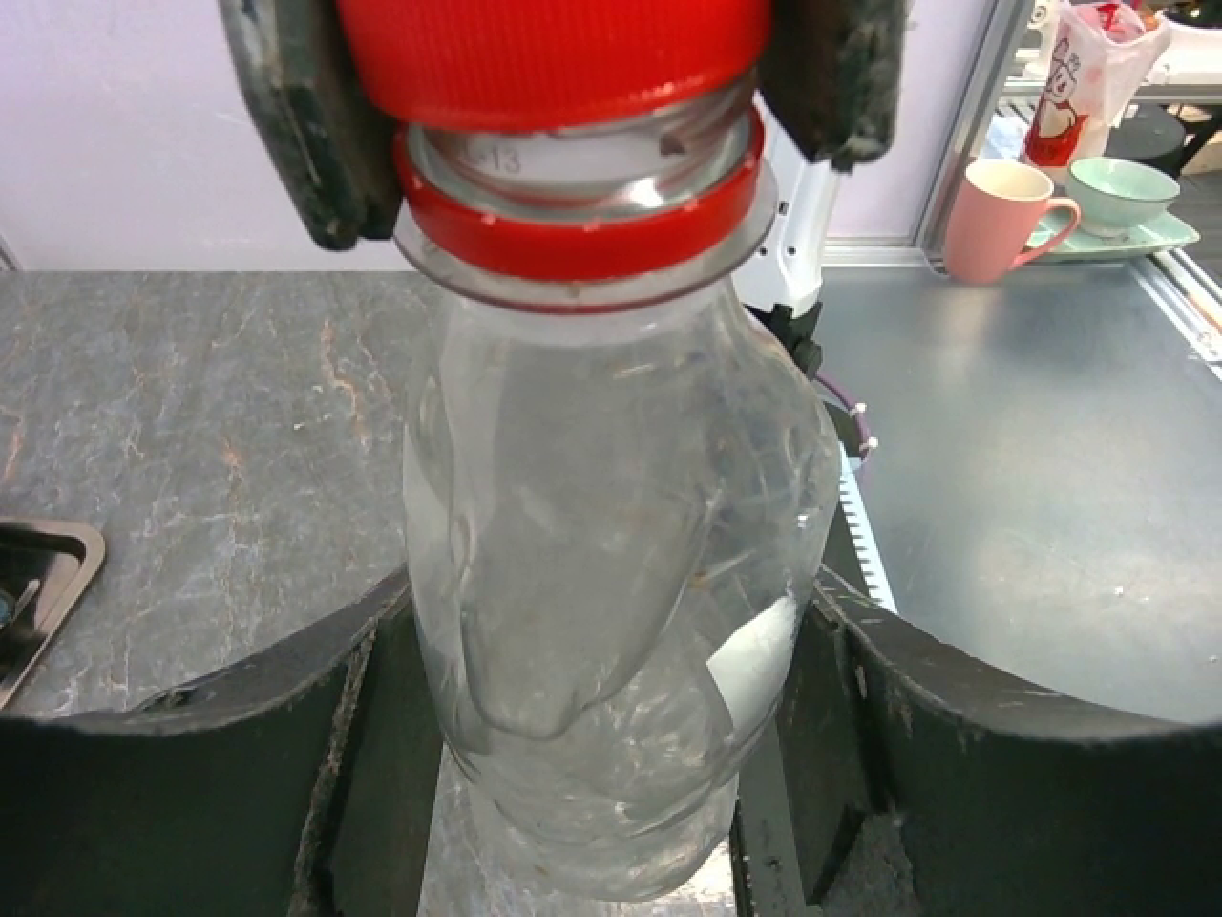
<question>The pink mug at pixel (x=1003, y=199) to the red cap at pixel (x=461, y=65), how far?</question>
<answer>31.1 inches</answer>
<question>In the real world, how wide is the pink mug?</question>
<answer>4.5 inches</answer>
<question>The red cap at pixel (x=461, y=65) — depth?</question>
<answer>2.0 inches</answer>
